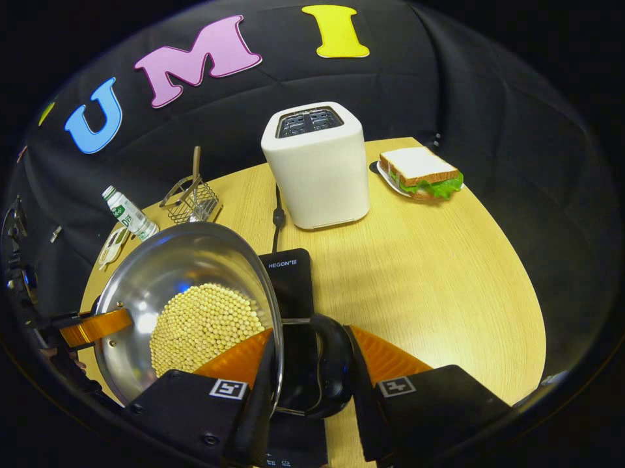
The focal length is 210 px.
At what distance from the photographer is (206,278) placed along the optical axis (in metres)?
0.219

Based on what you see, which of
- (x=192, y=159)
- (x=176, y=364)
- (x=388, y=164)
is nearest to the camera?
(x=176, y=364)

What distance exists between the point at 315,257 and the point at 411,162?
9.72 inches

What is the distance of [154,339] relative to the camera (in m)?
0.173

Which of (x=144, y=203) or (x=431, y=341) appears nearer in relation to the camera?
(x=431, y=341)

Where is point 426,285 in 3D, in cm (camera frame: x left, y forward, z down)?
(-14.4, 22.9, 7.2)

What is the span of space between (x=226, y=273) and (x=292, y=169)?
0.504 ft

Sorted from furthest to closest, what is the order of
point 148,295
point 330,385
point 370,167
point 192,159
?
point 192,159 → point 370,167 → point 148,295 → point 330,385

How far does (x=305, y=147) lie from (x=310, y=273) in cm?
16.0

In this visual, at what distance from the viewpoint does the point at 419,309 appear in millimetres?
211

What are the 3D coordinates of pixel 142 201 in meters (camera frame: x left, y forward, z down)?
(0.718, 0.665, -0.162)

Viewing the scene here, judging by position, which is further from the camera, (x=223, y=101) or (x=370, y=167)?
(x=223, y=101)

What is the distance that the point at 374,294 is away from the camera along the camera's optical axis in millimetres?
240

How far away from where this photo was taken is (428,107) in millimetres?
562

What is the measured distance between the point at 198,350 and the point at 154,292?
114 mm

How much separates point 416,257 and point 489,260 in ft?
0.392

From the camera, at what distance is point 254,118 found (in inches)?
21.86

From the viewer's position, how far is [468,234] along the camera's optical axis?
256 millimetres

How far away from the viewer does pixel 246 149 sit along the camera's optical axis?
0.640m

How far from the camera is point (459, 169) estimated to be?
0.672 meters

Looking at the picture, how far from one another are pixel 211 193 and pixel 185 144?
35.1cm

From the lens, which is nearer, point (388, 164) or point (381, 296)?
point (381, 296)

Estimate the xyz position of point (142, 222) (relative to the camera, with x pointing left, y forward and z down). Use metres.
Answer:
(0.453, 0.424, -0.039)
